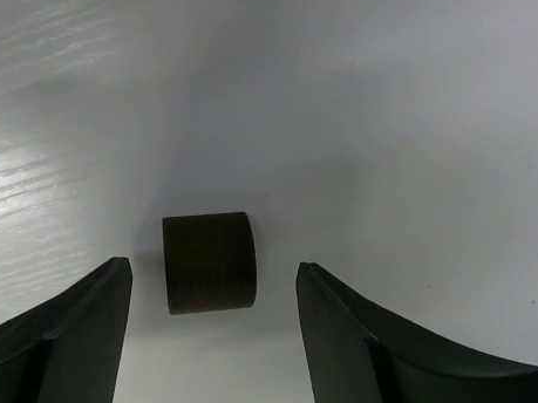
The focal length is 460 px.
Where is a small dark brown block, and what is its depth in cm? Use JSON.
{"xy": [210, 250], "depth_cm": 15.3}
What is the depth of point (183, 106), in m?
0.15
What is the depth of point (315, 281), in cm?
13.1
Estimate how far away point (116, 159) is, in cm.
15.2
